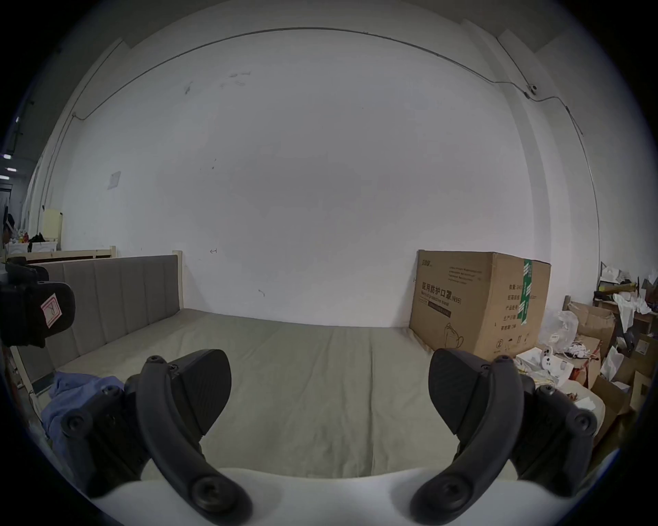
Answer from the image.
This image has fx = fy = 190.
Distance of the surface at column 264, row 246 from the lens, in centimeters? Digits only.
106.9
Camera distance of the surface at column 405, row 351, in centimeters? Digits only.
79.9
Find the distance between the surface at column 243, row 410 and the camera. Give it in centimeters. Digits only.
38.7
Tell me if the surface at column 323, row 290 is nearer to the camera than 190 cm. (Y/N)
Y
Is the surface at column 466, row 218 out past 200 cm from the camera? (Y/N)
N
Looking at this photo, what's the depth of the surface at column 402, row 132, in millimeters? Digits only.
1052
